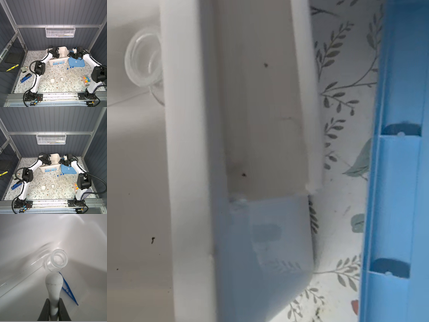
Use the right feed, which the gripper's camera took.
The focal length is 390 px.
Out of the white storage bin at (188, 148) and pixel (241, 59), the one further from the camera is pixel (241, 59).
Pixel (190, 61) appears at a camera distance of 10.1 cm.
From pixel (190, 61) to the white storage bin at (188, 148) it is 2.2 cm.
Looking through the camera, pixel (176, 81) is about 10.2 cm away.
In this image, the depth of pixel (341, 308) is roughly 24.5 cm.
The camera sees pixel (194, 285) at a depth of 9.2 cm.
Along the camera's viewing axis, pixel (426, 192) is 23.2 cm out.
